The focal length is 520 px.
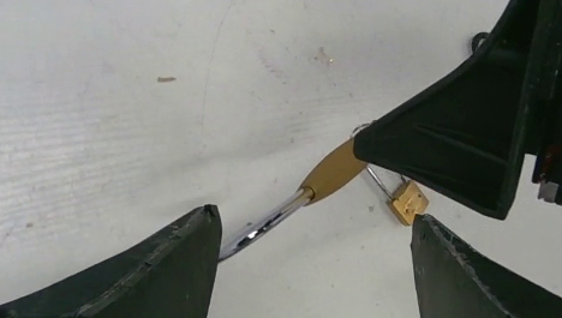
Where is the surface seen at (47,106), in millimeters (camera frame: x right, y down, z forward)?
(-142, -32, 332)

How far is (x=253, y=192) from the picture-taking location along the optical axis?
37.9cm

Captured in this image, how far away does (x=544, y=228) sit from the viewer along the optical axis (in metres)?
0.497

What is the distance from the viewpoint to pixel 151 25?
0.363m

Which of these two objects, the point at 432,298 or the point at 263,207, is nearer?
the point at 432,298

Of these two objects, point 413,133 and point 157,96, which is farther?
point 157,96

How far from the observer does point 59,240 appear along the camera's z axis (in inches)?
12.83

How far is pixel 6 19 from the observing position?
328 mm

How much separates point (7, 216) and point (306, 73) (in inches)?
8.84

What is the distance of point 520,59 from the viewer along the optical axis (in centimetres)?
18.3

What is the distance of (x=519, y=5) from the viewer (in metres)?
0.176

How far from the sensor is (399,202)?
1.371 ft

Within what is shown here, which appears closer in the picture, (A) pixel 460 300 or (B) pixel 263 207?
(A) pixel 460 300

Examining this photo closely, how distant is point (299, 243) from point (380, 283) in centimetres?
7.9

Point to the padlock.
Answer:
(408,203)

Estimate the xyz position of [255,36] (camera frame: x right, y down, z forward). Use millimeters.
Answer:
(-18, -92, 394)

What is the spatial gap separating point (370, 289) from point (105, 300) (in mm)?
349

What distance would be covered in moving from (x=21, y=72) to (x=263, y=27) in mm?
166
